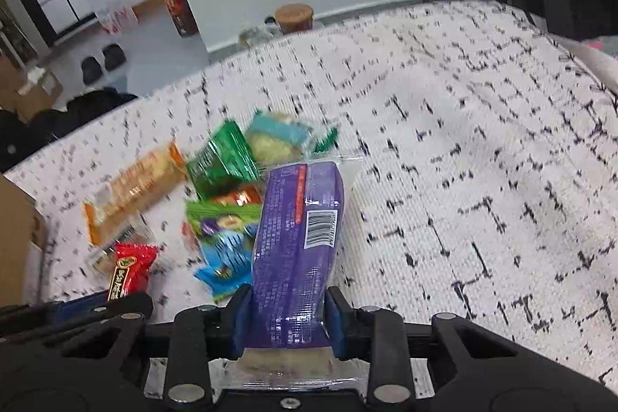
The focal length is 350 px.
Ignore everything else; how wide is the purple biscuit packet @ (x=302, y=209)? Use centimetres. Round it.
It measures about 3 centimetres.
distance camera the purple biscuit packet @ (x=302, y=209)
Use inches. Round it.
6 inches, roughly.
